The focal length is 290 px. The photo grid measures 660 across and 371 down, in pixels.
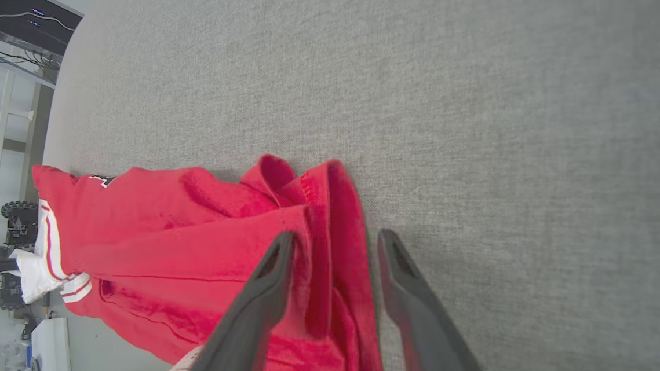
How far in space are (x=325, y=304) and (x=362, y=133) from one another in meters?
0.071

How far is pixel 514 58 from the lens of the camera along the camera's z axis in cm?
9.4

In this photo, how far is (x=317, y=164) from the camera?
13.1cm

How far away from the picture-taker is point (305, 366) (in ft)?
0.395

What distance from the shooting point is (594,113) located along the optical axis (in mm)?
81

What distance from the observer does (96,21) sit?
40.6 cm

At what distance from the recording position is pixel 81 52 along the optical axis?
16.44 inches

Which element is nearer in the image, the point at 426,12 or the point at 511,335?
the point at 511,335

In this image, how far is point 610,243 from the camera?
0.077 m

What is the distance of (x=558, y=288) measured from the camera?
82 millimetres

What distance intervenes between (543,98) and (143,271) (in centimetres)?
22.3

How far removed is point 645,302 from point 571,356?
0.080ft

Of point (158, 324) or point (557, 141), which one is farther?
point (158, 324)

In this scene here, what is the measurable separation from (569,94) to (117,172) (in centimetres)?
30.6

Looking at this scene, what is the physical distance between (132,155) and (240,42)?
0.139m

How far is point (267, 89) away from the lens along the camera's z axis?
0.154m

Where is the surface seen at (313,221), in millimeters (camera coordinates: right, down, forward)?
(-7, 15, 117)

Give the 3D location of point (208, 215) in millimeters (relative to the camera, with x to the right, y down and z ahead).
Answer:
(-65, 16, 154)

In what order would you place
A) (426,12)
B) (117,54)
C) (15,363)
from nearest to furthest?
(426,12) < (117,54) < (15,363)

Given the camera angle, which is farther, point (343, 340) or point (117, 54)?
point (117, 54)

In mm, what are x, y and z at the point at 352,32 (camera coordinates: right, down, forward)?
(10, -69, 129)

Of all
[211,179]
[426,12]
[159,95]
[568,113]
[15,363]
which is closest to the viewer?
[568,113]
